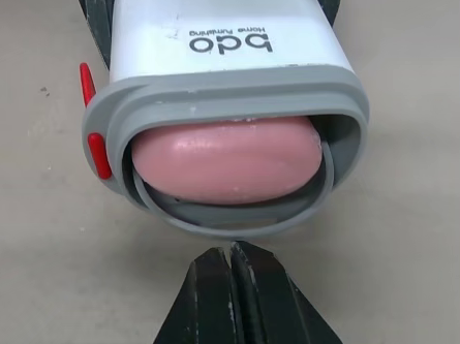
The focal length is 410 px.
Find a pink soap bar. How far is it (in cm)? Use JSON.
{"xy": [225, 161], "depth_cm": 9.5}
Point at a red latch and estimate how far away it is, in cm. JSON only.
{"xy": [88, 86], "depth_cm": 13.0}
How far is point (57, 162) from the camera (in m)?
0.141
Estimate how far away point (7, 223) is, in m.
0.131
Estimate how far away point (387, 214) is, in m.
0.137
